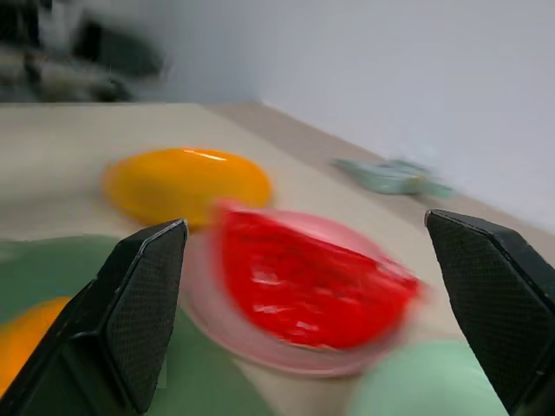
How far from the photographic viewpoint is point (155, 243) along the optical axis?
7.8cm

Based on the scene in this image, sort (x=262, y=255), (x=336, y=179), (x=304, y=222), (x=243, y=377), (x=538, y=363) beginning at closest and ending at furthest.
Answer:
(x=538, y=363), (x=243, y=377), (x=262, y=255), (x=304, y=222), (x=336, y=179)

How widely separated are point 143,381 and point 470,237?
78mm

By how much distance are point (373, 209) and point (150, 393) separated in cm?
45.8

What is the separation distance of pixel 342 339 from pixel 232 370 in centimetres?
8.4

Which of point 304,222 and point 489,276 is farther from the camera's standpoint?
point 304,222

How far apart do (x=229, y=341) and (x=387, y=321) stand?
0.125 meters

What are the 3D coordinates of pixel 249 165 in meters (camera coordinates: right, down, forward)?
(-0.035, -0.060, 0.496)

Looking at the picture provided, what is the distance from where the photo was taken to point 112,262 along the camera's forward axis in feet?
0.228

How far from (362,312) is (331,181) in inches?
12.53

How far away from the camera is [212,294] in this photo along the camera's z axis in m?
0.279

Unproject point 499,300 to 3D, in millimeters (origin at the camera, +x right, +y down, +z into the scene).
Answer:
(46, 19, 69)

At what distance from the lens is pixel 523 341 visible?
0.207 feet

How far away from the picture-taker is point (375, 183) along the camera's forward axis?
1.816 feet

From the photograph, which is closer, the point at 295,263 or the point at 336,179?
the point at 295,263

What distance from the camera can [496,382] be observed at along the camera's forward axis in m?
0.070

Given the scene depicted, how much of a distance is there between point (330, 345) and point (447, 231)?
18.8 cm

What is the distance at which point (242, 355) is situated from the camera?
0.237 m

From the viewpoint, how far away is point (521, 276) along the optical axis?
2.54 inches

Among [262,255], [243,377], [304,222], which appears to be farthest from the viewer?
[304,222]

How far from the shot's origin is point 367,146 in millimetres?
726

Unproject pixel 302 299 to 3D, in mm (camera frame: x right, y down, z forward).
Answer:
(22, 72, 265)
